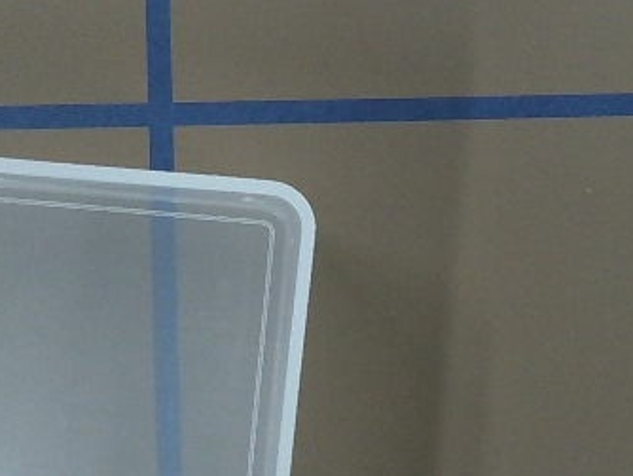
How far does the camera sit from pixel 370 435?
1.241 feet

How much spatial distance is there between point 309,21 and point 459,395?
171 mm

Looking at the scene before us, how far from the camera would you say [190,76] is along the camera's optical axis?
37.0 centimetres

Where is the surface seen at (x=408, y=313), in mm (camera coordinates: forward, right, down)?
(376, 39, 32)

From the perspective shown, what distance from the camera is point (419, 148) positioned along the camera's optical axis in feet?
1.22

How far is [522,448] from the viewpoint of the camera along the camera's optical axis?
1.243 feet

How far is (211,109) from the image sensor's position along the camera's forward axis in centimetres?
37.1

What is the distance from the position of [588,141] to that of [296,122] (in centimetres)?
12.6

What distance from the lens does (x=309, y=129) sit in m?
0.37

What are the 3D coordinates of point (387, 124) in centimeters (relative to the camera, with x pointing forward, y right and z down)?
(37.2, 3.0, -4.8)

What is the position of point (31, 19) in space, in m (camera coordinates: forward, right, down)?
(0.369, -0.117, -0.090)

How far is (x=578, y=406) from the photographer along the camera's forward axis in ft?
1.24

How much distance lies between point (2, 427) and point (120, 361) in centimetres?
5.4

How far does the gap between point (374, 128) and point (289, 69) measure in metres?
0.04

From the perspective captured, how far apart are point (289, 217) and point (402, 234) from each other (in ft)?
0.33

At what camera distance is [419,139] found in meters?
0.37

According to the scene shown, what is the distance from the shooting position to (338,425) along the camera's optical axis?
0.38 m

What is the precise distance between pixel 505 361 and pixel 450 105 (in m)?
0.11
